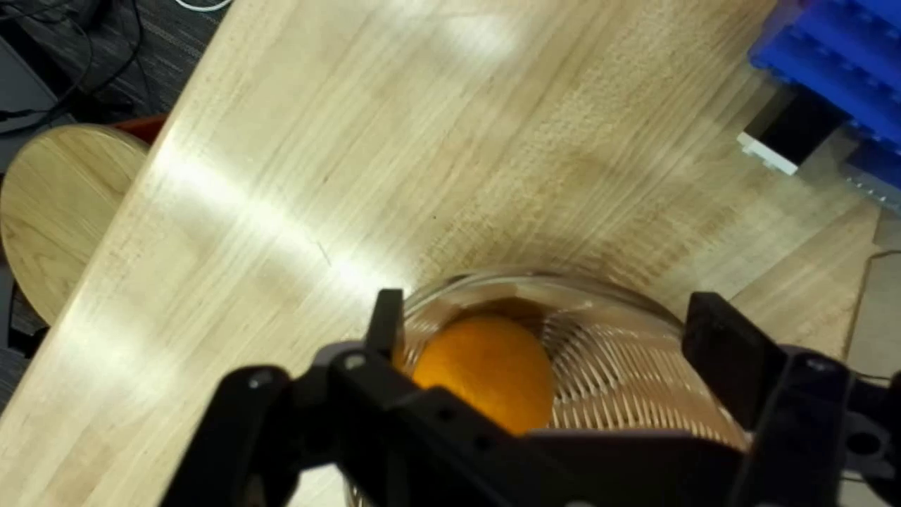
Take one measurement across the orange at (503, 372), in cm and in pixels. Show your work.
True size ≈ 5.1 cm
Opposite edges: (434, 337), (553, 398)
Size in the image = √((553 - 434)² + (398 - 337)²) = 134 px
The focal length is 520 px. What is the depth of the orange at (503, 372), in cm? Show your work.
Depth = focal length · true size / size in the image = 520 · 5.1 / 134 = 19.8 cm
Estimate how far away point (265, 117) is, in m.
0.230
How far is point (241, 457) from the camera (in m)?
0.085
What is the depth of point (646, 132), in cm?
19.9
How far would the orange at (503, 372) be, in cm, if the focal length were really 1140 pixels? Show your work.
Depth = focal length · true size / size in the image = 1140 · 5.1 / 134 = 43.4 cm
